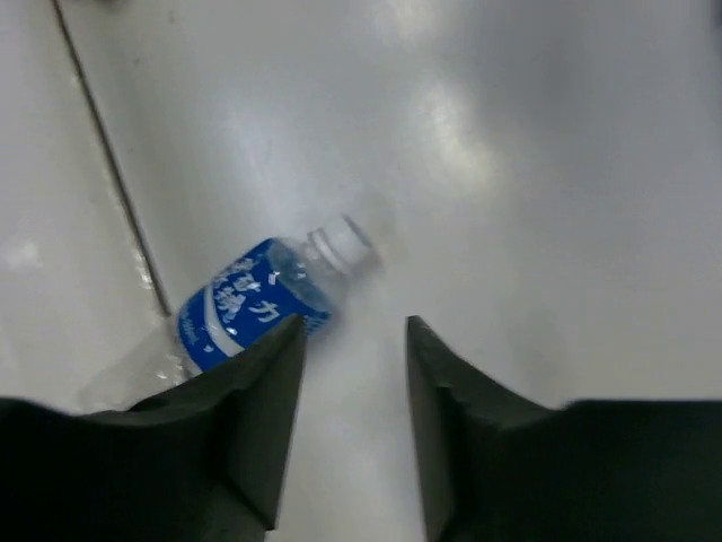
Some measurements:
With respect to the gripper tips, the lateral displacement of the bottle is 4.0 cm to the left.
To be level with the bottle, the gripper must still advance 6.6 cm.
